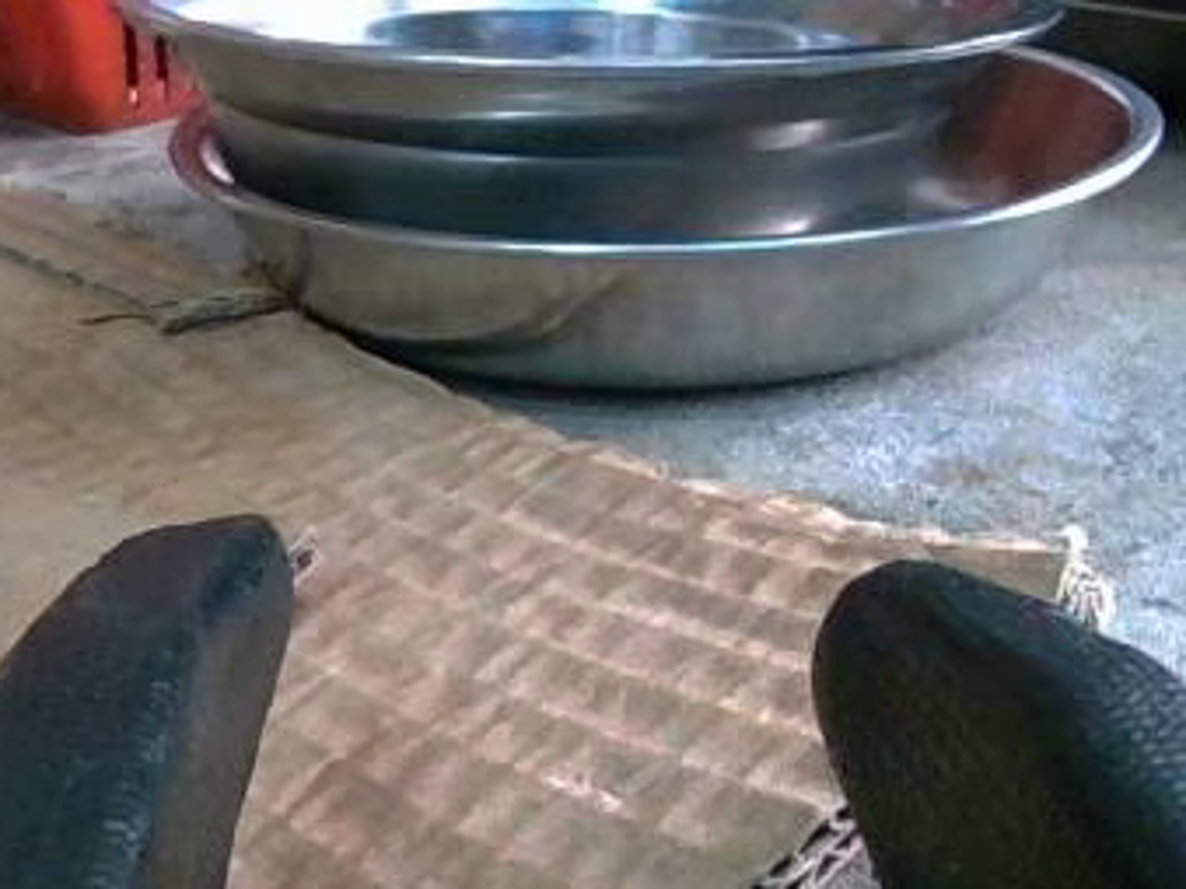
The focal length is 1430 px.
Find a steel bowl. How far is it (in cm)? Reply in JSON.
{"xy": [477, 5], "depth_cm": 30.0}
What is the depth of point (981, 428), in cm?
19.4
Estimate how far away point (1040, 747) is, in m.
0.073
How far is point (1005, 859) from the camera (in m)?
0.076
